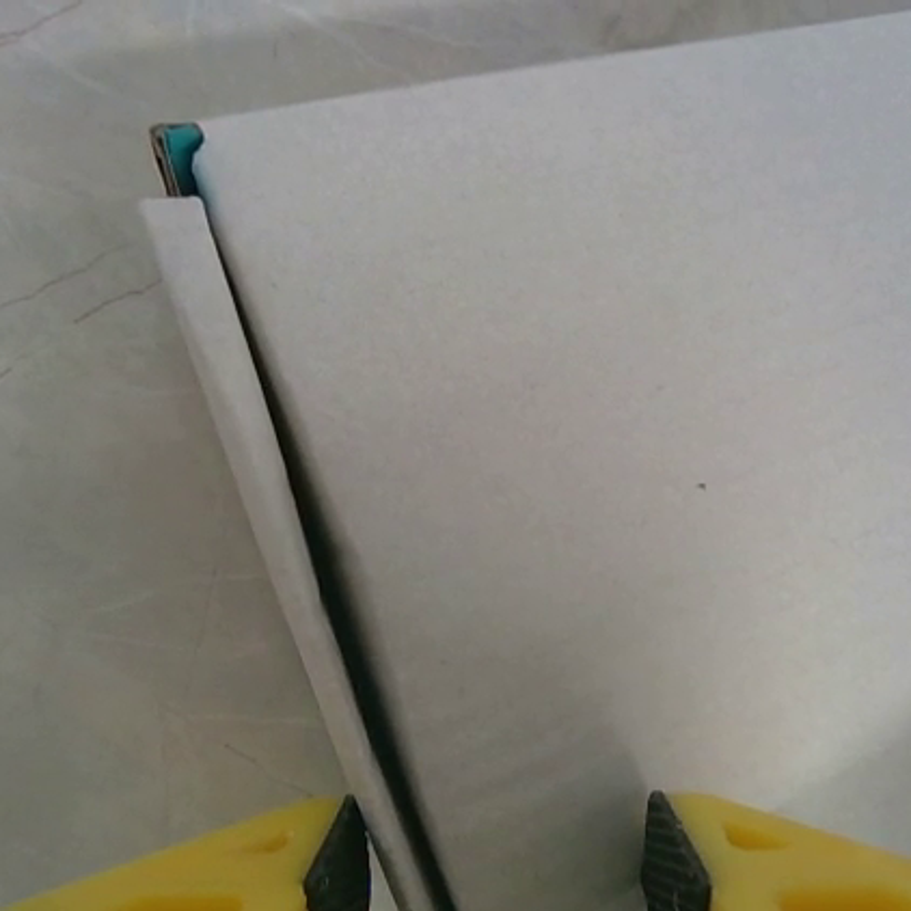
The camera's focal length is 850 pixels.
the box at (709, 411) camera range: 4.0 inches
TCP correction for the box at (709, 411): 1.0 inches to the right, then 1.5 inches up
